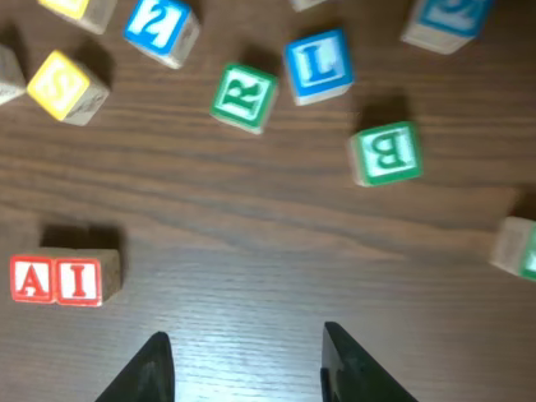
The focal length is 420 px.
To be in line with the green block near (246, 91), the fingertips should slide 0.5 cm to the right.
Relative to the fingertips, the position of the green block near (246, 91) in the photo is higher.
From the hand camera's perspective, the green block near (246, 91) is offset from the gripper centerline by 3.6 cm up.
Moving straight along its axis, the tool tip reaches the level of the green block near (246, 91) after 16.4 cm.
